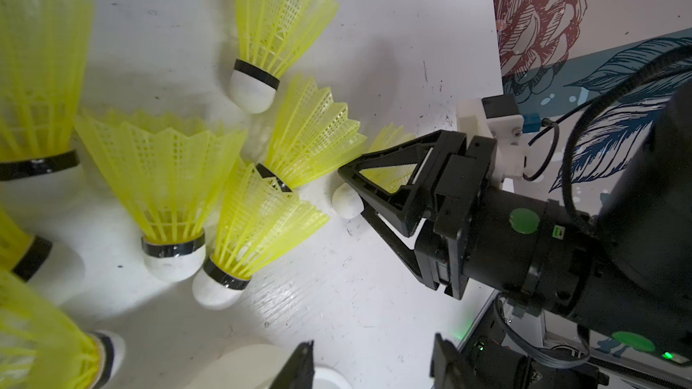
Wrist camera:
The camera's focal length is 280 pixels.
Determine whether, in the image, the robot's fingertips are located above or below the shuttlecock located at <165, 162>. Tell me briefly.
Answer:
The robot's fingertips appear below the shuttlecock located at <165, 162> in the image.
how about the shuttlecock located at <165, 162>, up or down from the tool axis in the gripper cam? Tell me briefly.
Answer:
Up.
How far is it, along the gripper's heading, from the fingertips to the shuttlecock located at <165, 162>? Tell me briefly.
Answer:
Around 4.4cm forward.
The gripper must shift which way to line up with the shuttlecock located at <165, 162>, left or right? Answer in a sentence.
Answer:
Pretty sure it's left.
